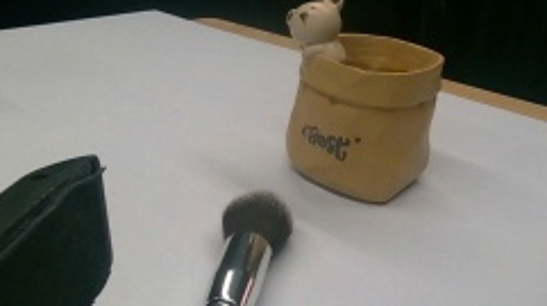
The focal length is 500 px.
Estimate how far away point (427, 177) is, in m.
0.309
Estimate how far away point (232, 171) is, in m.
0.304
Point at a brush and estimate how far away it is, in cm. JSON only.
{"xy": [232, 302], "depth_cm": 18.0}
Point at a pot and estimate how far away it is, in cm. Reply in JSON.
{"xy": [366, 114], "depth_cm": 25.2}
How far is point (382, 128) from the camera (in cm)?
25.3
